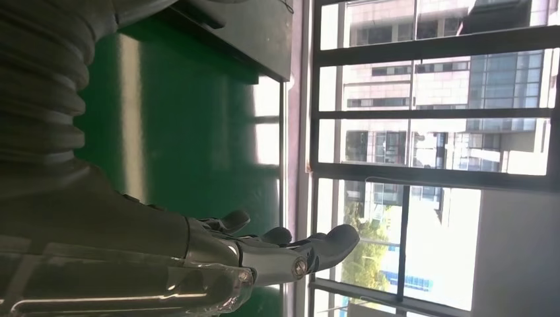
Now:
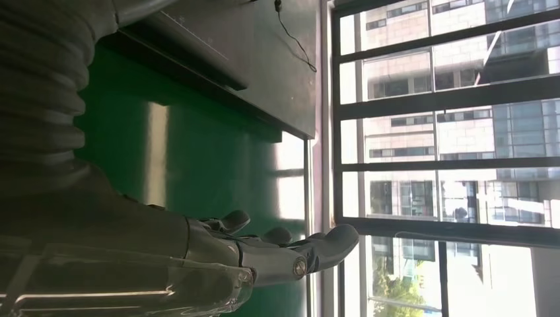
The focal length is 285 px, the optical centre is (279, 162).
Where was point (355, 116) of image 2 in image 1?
[335, 63]
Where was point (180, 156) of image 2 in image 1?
[159, 93]
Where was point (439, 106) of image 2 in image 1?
[420, 55]
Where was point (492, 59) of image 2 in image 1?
[477, 8]
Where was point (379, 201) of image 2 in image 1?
[354, 150]
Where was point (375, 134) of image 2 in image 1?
[354, 82]
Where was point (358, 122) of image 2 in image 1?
[338, 69]
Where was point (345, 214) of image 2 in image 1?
[320, 160]
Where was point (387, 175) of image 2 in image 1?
[364, 125]
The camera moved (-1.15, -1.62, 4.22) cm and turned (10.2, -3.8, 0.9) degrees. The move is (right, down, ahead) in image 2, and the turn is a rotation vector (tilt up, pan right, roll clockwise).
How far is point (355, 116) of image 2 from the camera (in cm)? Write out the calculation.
In image 1: (335, 63)
Lens distortion: small
With the camera's turn undone = (335, 63) rotated by (-10.2, 3.8, -0.9) degrees = (351, 115)
Disparity in x = 351 − 355 = -4 px, too small to triangulate
Depth ≈ 310.1 cm
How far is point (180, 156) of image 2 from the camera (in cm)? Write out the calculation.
In image 1: (159, 93)
Lens distortion: small
With the camera's turn undone = (159, 93) rotated by (-10.2, 3.8, -0.9) degrees = (183, 148)
Disparity in y = 148 − 156 = -8 px, too small to triangulate
Depth ≈ 42.3 cm
